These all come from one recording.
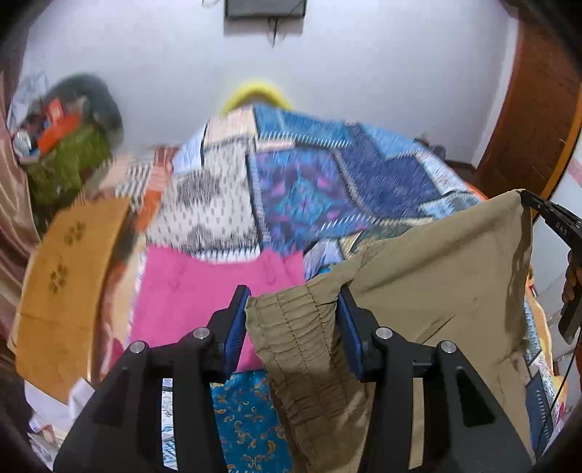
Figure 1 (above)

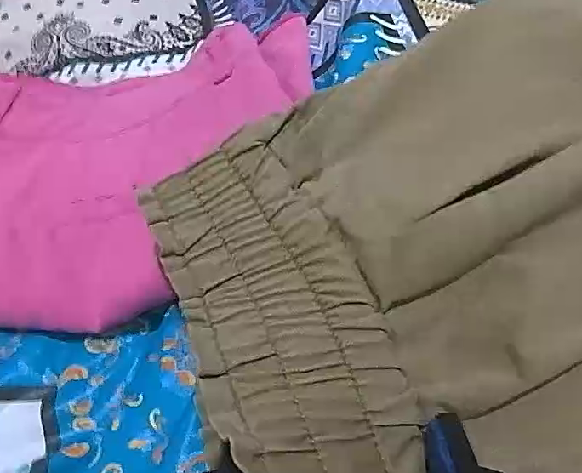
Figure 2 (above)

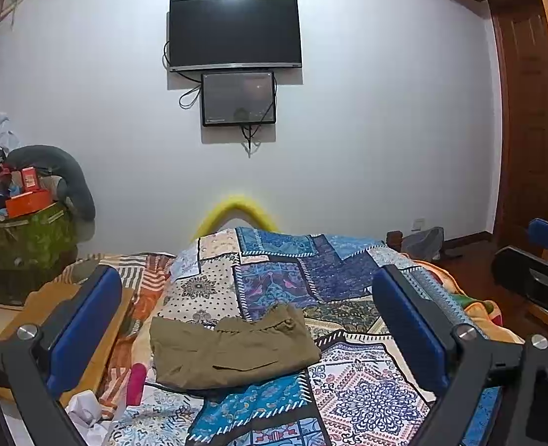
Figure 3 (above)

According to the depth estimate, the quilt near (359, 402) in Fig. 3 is 39 cm from the camera.
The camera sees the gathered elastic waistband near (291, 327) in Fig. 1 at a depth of 11 cm.
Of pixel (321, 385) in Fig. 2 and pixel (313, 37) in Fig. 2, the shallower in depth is pixel (321, 385) in Fig. 2.
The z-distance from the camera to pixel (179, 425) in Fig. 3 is 40 cm.
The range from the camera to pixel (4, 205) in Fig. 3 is 106 cm.
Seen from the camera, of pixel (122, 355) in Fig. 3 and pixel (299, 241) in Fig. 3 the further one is pixel (299, 241) in Fig. 3.
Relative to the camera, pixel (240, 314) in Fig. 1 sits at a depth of 10 cm.
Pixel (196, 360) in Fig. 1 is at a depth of 6 cm.
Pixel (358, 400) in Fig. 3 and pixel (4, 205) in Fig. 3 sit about 164 cm from each other.
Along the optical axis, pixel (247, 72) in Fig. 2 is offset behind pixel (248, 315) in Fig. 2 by 12 cm.
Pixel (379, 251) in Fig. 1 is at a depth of 15 cm.
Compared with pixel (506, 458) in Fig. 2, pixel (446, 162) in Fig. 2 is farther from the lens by 5 cm.
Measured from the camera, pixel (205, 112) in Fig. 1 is 108 cm away.
